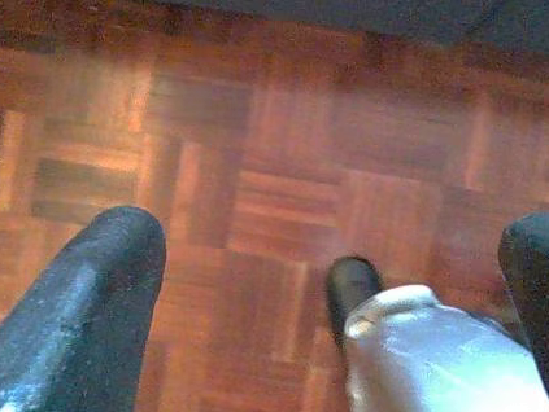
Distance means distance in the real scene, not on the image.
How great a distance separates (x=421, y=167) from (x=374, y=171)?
0.202 ft

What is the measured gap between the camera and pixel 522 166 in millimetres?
668

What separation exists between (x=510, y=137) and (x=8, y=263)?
2.176ft

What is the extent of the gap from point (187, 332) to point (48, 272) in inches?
24.57

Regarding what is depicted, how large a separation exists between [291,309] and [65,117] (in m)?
0.377

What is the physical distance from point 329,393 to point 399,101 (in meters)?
0.388

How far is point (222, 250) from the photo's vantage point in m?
0.680

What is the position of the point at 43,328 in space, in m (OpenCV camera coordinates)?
(-0.027, 0.014, 0.062)

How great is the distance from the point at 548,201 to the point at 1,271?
70.9 centimetres

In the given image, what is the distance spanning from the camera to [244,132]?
0.677 meters

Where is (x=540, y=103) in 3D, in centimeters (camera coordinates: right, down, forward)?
(34.7, -13.5, 66.3)

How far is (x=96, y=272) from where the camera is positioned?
0.073 meters

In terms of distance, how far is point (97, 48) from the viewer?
26.23 inches

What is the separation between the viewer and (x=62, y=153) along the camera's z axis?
0.668 meters

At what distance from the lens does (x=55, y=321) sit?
6.3cm

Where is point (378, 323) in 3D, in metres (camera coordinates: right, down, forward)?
(0.067, 0.077, 0.336)

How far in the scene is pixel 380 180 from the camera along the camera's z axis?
667 mm

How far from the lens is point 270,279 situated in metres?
0.678
